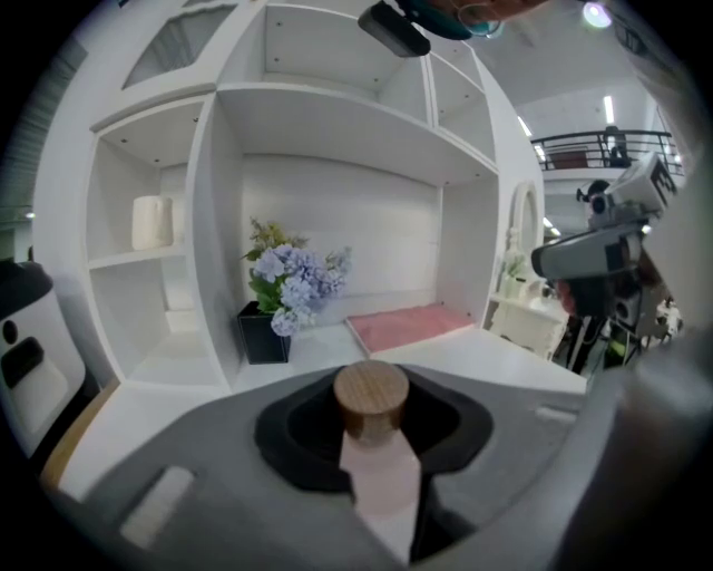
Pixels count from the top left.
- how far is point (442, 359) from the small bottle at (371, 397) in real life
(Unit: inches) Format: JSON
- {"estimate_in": 15.0}
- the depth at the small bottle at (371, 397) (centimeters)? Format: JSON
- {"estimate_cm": 7.0}
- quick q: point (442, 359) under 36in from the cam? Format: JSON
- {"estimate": true}
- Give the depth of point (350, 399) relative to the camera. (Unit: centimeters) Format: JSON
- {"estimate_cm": 6.9}
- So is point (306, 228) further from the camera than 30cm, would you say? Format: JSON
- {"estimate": true}
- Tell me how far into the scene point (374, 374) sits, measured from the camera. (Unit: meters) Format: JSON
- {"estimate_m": 0.083}
